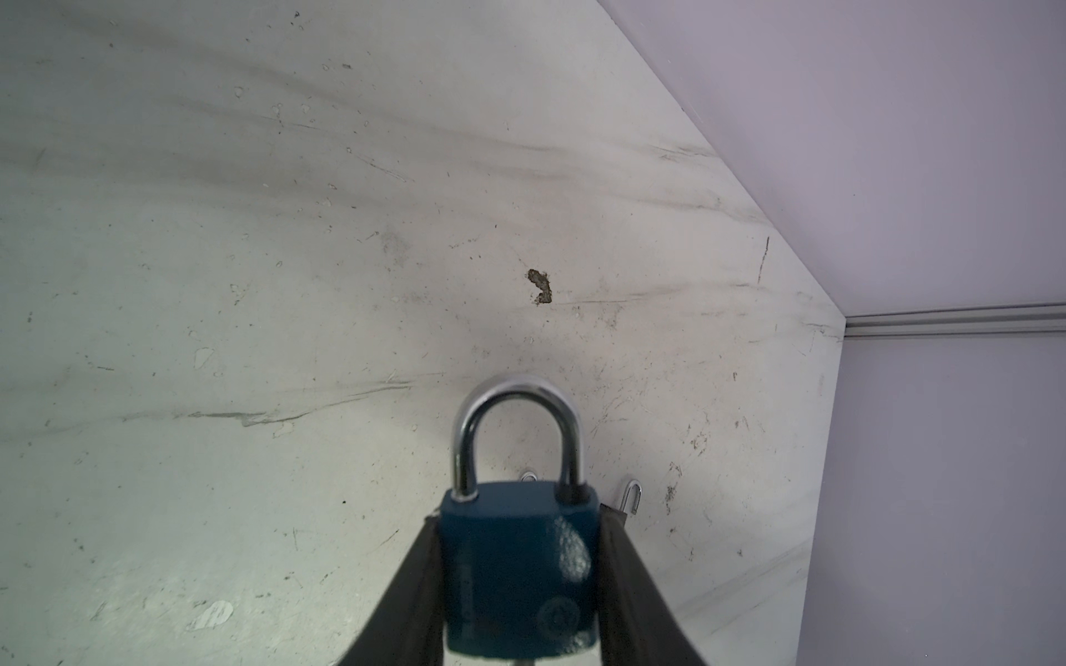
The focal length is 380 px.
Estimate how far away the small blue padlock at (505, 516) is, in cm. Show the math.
Actual span: about 3.6 cm
Opposite edges: (440, 515), (598, 518)
Apparent span = sqrt((598 - 440)^2 + (518 - 515)^2) = 158 px
Depth = focal length * actual span / apparent span = 380 * 3.6 / 158 = 8.7 cm
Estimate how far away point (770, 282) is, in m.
0.52
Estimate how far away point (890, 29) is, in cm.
32.7
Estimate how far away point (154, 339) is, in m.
0.19
